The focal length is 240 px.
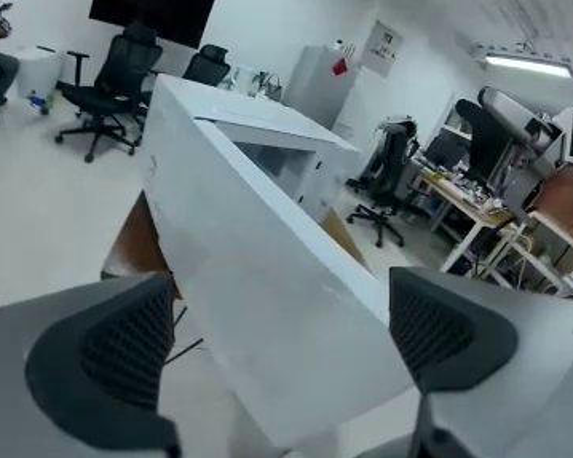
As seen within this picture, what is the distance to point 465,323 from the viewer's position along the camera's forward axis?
56 millimetres

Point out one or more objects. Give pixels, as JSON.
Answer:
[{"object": "door", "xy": [268, 270]}]

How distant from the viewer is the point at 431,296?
0.226 feet

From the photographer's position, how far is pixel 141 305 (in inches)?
2.72

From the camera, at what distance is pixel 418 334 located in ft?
0.247

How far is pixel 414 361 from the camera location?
0.078 meters

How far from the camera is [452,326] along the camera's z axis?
0.199 feet

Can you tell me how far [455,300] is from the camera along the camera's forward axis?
0.062m

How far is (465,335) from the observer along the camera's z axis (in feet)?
0.183
